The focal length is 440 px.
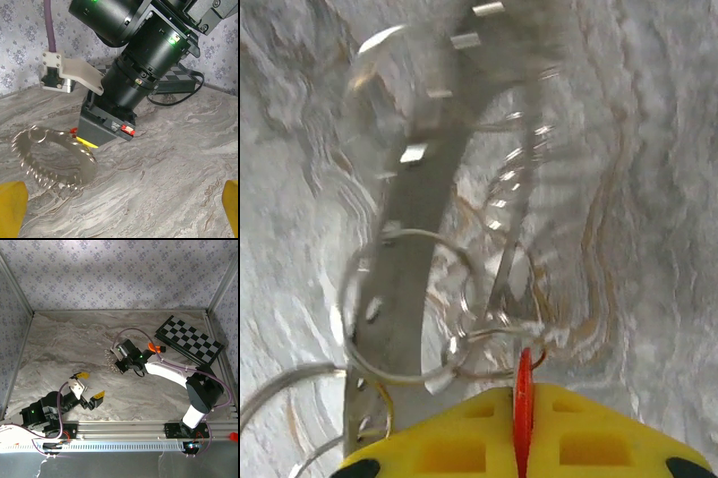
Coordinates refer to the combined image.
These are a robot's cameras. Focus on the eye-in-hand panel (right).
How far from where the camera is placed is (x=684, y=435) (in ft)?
0.581

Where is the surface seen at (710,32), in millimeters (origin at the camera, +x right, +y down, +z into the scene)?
(115, -103, 210)

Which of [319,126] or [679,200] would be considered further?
[319,126]

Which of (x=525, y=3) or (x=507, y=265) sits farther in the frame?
(x=525, y=3)

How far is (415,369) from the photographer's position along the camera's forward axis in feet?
0.627

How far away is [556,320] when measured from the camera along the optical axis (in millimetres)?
190

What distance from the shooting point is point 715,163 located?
7.77 inches

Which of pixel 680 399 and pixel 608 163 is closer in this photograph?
pixel 680 399

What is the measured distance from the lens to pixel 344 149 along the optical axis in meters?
0.214

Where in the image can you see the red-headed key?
[523, 378]

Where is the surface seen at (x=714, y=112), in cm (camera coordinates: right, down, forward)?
(11.2, -6.0, 20.2)

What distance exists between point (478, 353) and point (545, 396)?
0.108 metres

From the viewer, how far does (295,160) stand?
21.5 centimetres

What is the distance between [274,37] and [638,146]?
186 millimetres

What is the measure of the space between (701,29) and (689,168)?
0.073 metres

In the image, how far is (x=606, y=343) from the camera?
0.613 feet

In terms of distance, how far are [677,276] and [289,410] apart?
6.99 inches

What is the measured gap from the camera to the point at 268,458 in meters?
0.190
